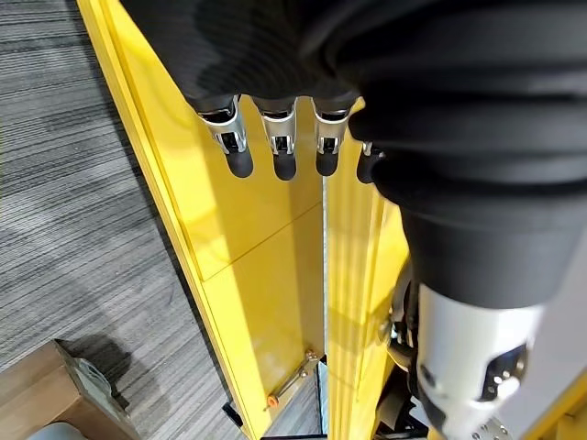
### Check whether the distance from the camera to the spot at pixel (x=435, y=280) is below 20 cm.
yes

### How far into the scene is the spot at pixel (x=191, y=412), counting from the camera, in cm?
approximately 100.5 cm

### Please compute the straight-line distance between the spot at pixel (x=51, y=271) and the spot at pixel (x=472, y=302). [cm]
approximately 74.5 cm

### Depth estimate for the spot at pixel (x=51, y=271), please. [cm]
approximately 57.8 cm

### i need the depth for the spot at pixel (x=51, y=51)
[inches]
approximately 19.5 in

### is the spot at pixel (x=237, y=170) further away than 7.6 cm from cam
yes

